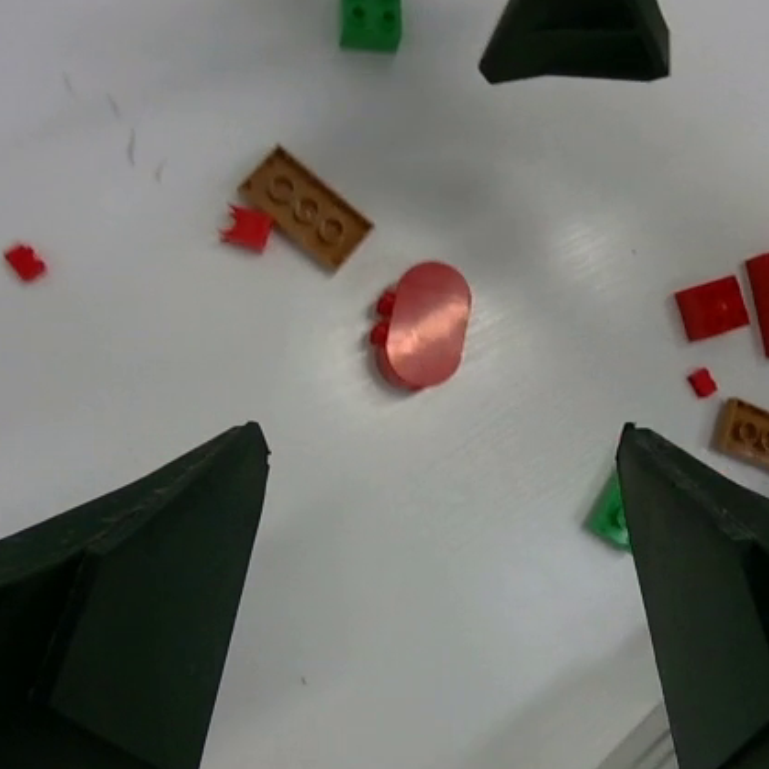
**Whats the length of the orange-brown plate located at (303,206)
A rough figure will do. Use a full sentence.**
End to end, the orange-brown plate located at (303,206) spans about 6 cm.

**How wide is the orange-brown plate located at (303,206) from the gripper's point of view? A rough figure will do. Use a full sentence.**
Side to side, the width of the orange-brown plate located at (303,206) is about 4 cm.

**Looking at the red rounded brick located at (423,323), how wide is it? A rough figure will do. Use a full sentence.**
The red rounded brick located at (423,323) has a width of 5 cm.

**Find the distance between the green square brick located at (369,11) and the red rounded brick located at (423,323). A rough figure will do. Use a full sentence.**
The straight-line distance between the green square brick located at (369,11) and the red rounded brick located at (423,323) is 17 cm.

